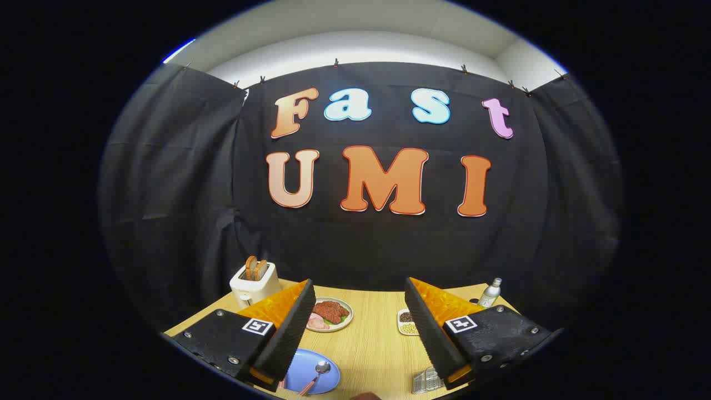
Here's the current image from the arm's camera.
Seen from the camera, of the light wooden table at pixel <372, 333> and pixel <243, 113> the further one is pixel <243, 113>.
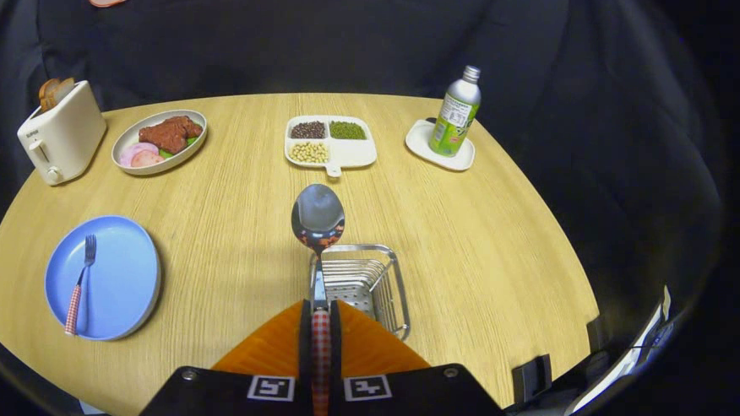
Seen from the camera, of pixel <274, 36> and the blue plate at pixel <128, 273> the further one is pixel <274, 36>.
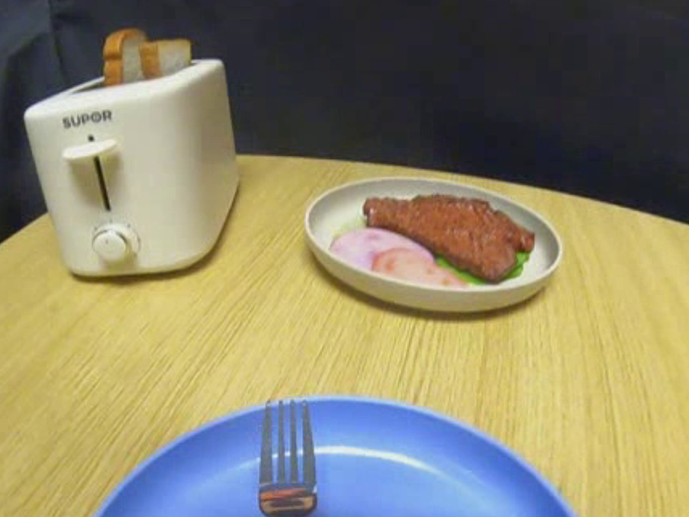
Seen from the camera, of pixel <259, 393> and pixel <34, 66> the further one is pixel <34, 66>.
